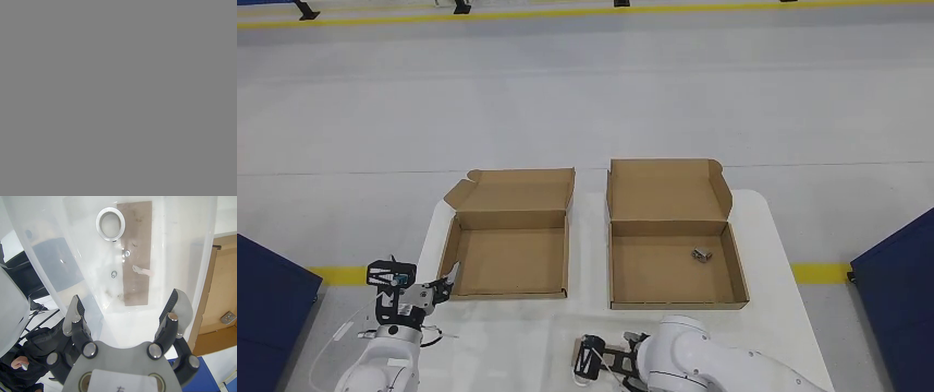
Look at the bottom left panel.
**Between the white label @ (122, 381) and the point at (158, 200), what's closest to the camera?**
The white label @ (122, 381) is closer.

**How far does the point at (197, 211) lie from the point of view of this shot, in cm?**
Roughly 14.7 cm.

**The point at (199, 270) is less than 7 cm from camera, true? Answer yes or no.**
no

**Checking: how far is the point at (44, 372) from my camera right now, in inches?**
Estimated at 28.9 in.

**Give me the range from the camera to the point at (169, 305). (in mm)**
Its depth is about 93 mm.

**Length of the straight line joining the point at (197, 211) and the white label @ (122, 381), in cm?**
Somewhere around 25.3 cm.

